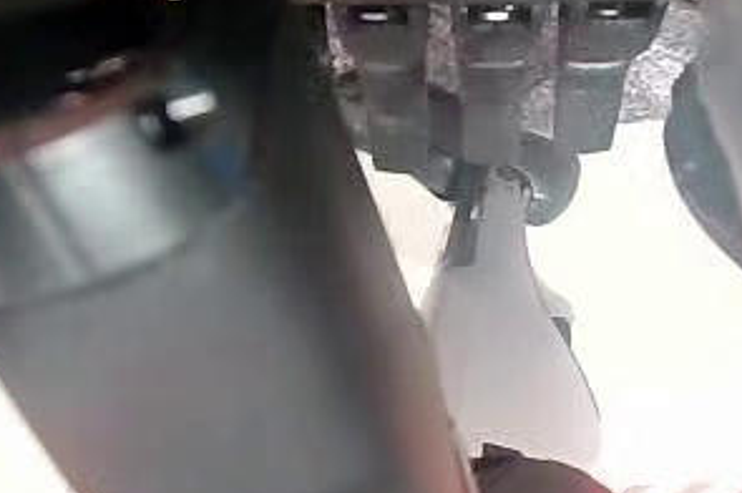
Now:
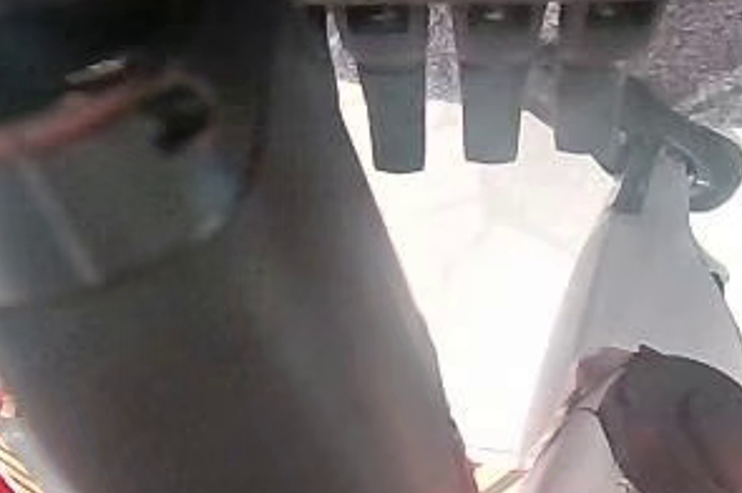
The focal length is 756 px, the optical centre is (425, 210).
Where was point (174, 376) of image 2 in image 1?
on the gripper
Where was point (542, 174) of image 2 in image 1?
hidden
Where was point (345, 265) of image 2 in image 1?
on the gripper
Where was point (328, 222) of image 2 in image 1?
on the gripper
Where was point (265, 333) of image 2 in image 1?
on the gripper
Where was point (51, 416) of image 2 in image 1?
on the gripper
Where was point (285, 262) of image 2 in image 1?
on the gripper
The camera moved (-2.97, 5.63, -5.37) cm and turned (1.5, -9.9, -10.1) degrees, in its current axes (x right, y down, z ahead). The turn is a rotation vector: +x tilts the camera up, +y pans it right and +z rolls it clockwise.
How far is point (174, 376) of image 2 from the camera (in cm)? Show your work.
Same point in image 1: it moves with the camera, so can't triangulate
Depth ≈ 6.5 cm
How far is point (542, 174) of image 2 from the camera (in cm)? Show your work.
Same point in image 1: hidden, so can't triangulate
Depth ≈ 76.2 cm
